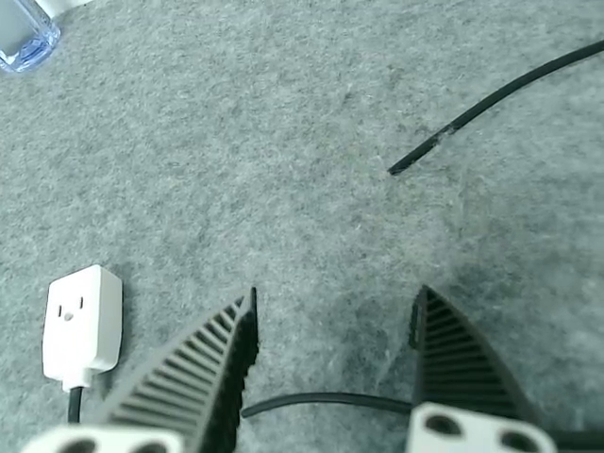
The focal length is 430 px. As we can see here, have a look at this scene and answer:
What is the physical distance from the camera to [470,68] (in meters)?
0.198

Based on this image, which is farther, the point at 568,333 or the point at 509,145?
the point at 509,145

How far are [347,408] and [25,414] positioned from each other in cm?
14.4

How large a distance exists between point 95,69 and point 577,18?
0.913ft

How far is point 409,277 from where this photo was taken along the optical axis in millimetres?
167

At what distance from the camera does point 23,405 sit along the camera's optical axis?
19.0 centimetres

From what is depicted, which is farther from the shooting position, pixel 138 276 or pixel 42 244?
pixel 42 244

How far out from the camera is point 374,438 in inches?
5.80

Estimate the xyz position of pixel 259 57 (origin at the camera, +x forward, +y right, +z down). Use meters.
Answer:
(0.242, -0.023, -0.097)

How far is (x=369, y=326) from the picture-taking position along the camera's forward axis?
0.536ft

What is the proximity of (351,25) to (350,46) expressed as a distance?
1.5 cm

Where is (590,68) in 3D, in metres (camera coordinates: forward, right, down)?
(0.181, 0.124, -0.068)

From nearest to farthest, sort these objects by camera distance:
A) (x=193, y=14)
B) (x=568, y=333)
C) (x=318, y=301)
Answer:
(x=568, y=333), (x=318, y=301), (x=193, y=14)

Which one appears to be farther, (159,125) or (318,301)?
(159,125)

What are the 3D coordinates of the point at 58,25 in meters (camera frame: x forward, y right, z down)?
(0.331, -0.187, -0.158)

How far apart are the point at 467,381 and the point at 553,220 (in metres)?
0.103

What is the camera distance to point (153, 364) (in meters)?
0.093

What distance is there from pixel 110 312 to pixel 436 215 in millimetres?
144

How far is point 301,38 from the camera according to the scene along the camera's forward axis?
0.239 metres

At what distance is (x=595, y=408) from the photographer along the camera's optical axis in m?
0.134

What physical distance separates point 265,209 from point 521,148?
0.112 m

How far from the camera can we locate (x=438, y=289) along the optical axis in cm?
16.2

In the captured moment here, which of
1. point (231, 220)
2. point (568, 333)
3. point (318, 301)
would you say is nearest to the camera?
point (568, 333)
